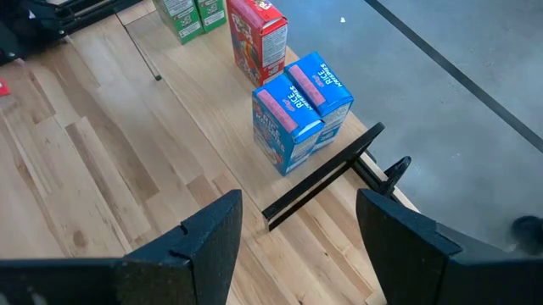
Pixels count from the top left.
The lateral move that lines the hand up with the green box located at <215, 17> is 11 cm to the left.
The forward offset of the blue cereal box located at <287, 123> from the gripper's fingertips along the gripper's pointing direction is 16 cm.
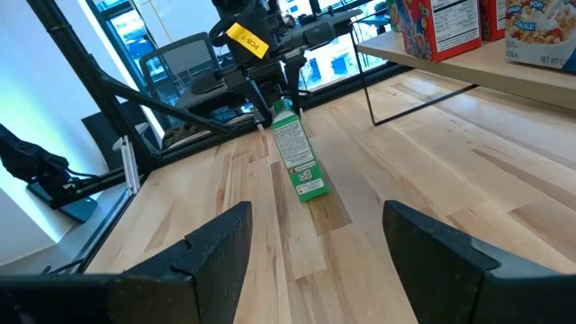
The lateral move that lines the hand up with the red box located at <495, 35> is 16 cm to the right.
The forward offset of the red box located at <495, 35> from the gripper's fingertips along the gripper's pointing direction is 18 cm.
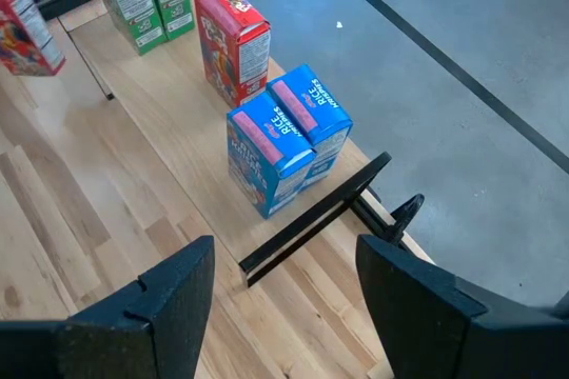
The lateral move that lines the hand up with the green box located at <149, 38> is 15 cm to the left.
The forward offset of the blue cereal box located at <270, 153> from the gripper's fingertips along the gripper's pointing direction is 16 cm.
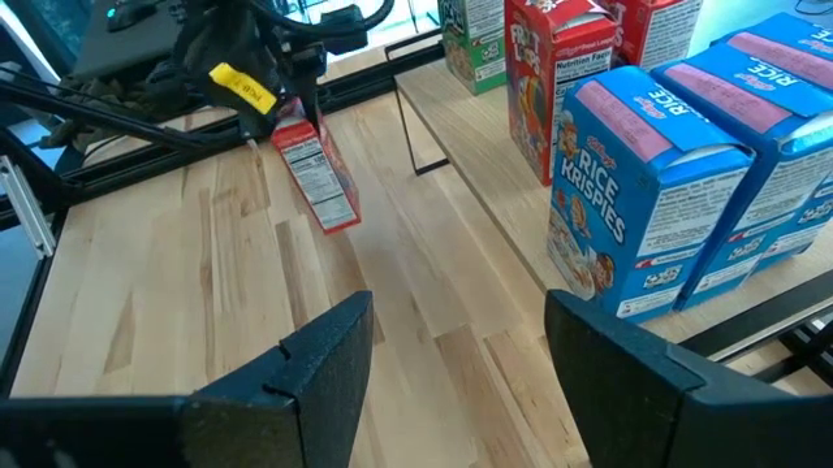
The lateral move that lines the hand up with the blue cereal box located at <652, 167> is 7 cm to the right.
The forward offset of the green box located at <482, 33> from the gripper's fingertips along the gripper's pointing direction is 32 cm.
